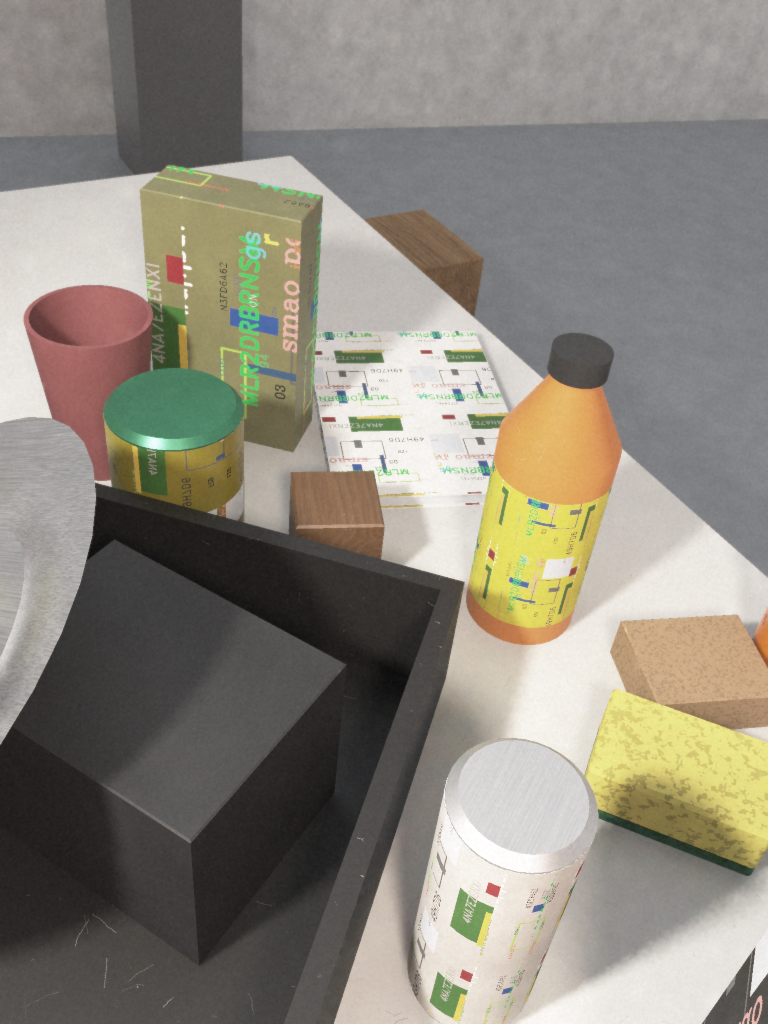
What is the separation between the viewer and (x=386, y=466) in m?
0.673

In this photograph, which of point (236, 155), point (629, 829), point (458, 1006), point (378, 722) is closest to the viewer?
point (458, 1006)

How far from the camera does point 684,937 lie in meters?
0.451

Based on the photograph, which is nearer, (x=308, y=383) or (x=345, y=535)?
(x=345, y=535)

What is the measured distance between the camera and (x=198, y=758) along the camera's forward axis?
38.3 centimetres

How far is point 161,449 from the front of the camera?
1.681ft

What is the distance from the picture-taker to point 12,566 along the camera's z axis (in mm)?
401

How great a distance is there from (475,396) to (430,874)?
437 mm

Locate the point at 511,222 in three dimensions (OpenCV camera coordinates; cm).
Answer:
(33.6, -76.2, 264.8)

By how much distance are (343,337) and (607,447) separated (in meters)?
0.341

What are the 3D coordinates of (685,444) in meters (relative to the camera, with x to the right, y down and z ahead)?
(0.585, -0.131, 1.953)

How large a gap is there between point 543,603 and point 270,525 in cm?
18.3

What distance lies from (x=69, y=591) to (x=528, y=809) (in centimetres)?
17.3

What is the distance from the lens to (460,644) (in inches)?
22.53

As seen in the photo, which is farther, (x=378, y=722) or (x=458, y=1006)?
(x=378, y=722)

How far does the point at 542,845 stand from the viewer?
0.329 meters

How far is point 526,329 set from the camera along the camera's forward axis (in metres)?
2.233

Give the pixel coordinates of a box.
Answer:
(171, 749)
